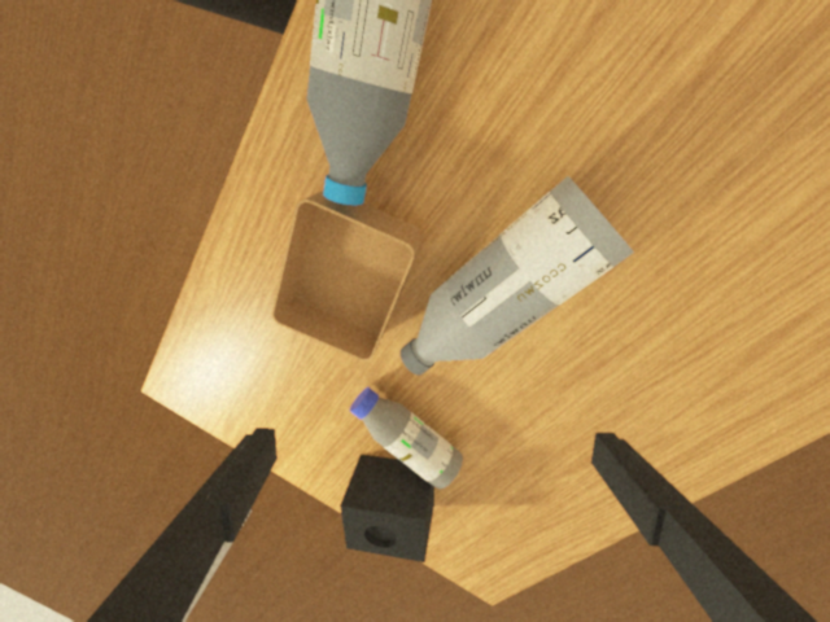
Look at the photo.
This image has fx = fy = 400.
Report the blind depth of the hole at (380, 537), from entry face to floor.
0.8 cm.
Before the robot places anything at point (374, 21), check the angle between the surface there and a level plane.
19 degrees.
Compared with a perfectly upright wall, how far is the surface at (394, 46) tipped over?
45 degrees.
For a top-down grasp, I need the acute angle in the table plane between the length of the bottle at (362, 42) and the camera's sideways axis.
76 degrees.
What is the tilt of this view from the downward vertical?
29 degrees.
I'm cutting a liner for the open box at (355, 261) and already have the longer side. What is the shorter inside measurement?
9.2 cm.
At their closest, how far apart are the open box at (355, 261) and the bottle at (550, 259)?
1.9 cm.
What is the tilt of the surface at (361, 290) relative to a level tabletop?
0 degrees.
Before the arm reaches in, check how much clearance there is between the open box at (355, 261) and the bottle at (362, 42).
0.7 cm.
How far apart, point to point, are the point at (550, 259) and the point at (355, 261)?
17.1 cm.
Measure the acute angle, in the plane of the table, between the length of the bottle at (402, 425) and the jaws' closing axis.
40 degrees.
